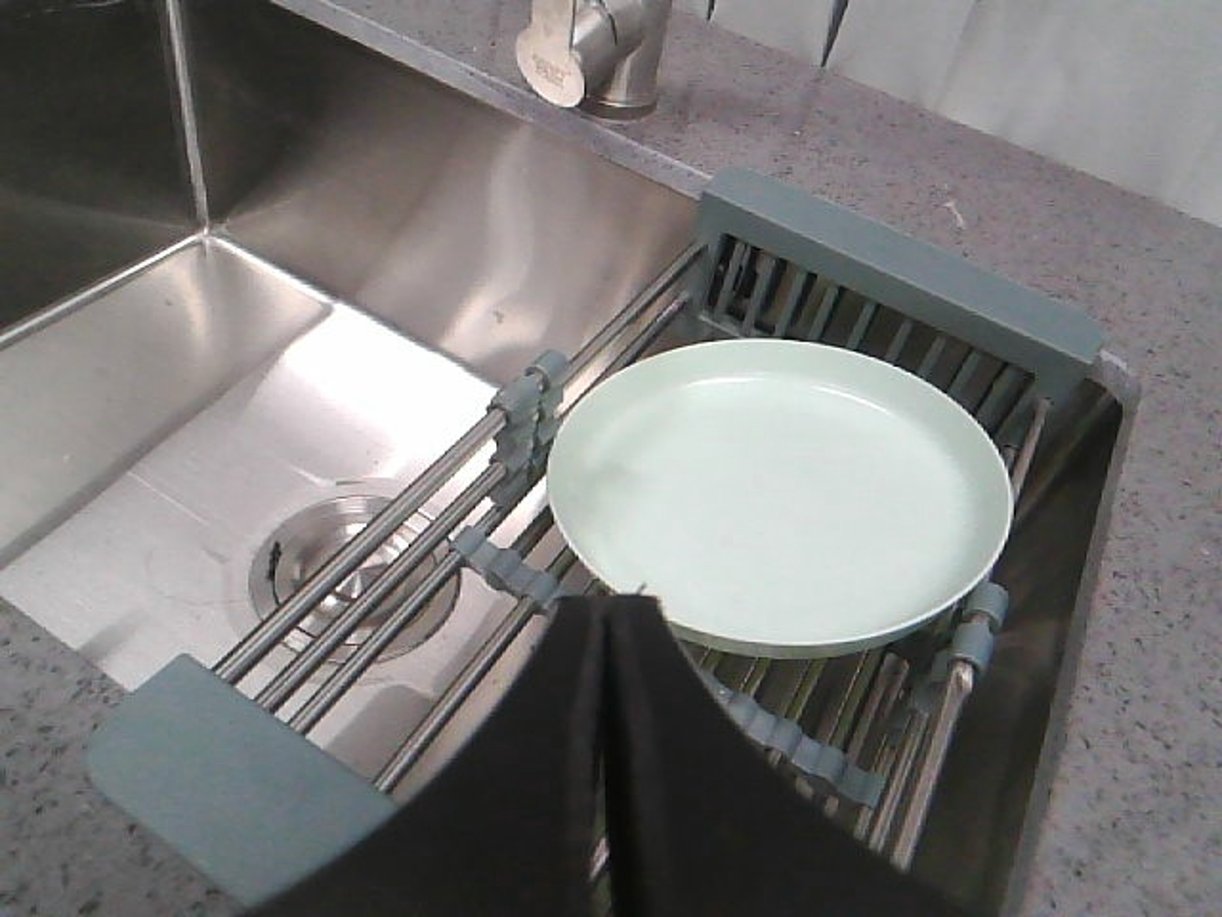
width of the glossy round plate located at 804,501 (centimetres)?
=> around 16.5 centimeters
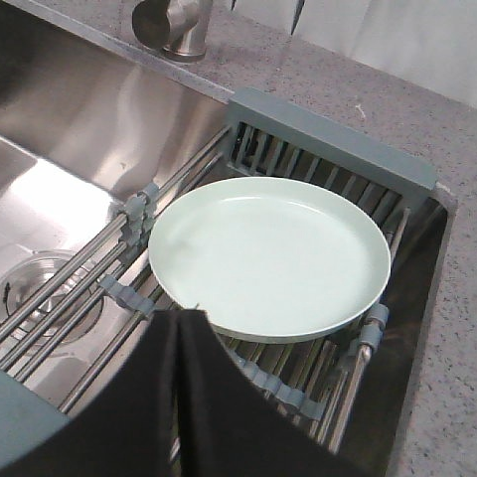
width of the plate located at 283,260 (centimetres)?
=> around 16.7 centimeters
